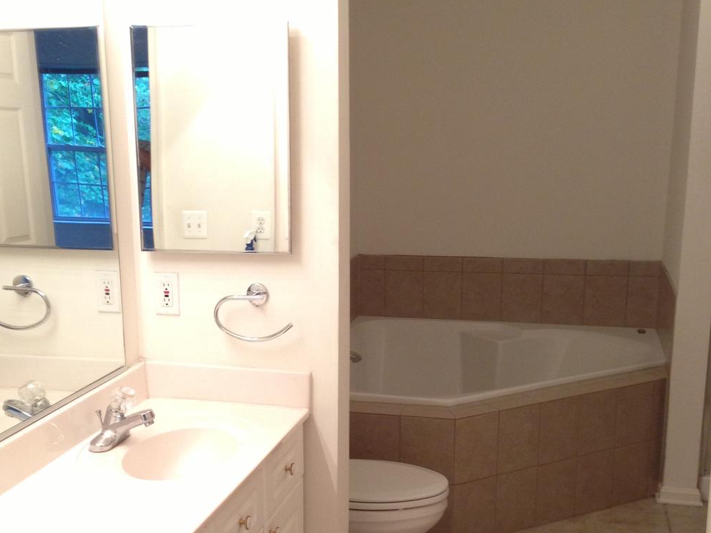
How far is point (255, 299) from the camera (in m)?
2.724
